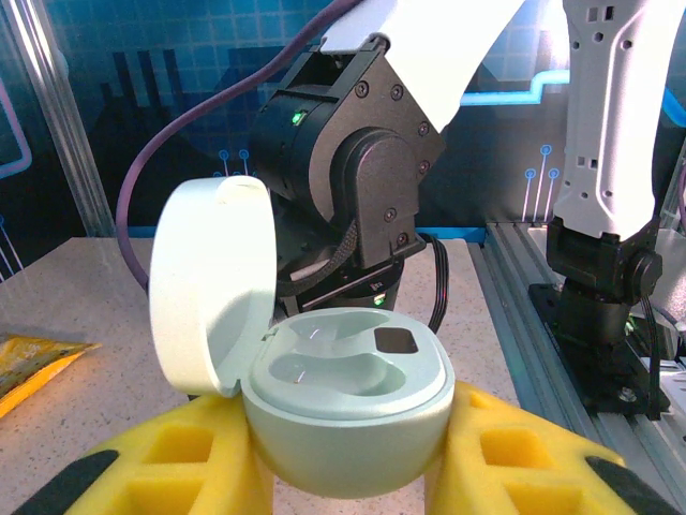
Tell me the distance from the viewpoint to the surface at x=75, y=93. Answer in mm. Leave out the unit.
706
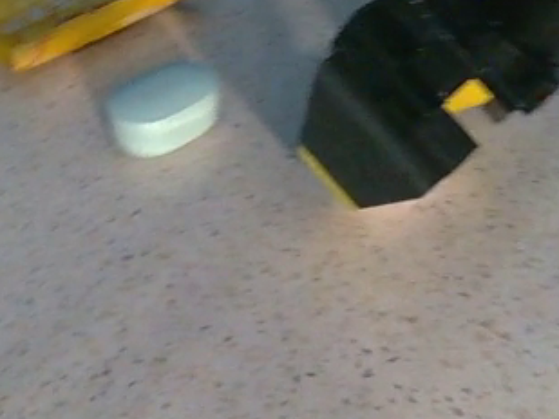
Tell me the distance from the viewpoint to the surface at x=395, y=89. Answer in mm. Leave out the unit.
256
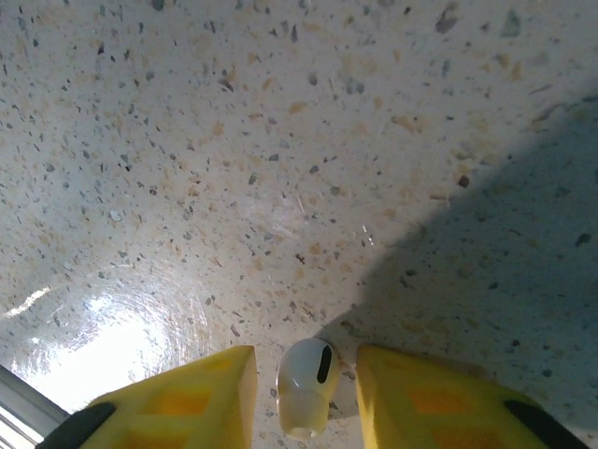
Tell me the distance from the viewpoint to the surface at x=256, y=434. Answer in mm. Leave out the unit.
121
